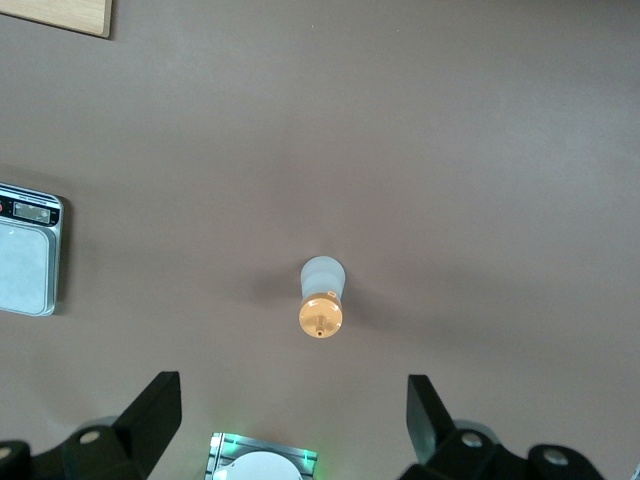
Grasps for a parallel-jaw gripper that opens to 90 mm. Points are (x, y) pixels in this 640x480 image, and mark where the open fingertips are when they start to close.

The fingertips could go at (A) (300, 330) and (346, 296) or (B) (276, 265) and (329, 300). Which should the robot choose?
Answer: A

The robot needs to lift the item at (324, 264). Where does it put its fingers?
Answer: [[292, 306], [349, 308]]

